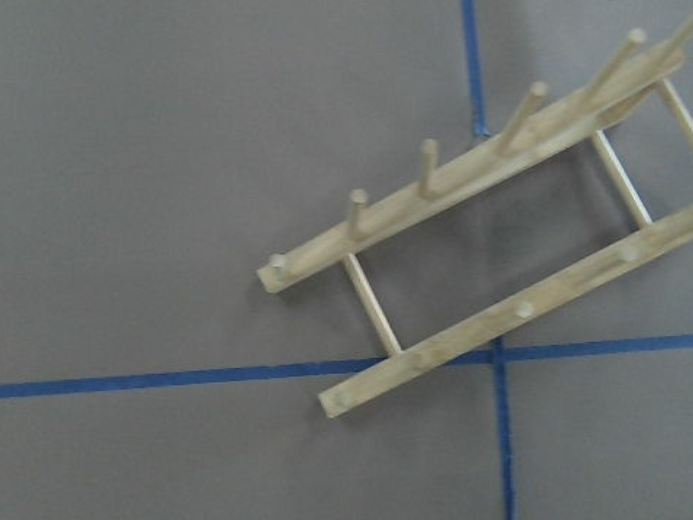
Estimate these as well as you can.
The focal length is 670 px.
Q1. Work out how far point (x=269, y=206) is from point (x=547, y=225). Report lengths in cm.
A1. 21cm.

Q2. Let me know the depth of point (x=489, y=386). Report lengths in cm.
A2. 49cm.

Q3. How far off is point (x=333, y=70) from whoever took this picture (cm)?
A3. 54cm.

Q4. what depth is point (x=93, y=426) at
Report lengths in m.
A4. 0.47m.

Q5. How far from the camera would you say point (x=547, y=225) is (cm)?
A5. 52cm.

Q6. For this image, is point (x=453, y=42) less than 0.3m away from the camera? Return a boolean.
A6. False

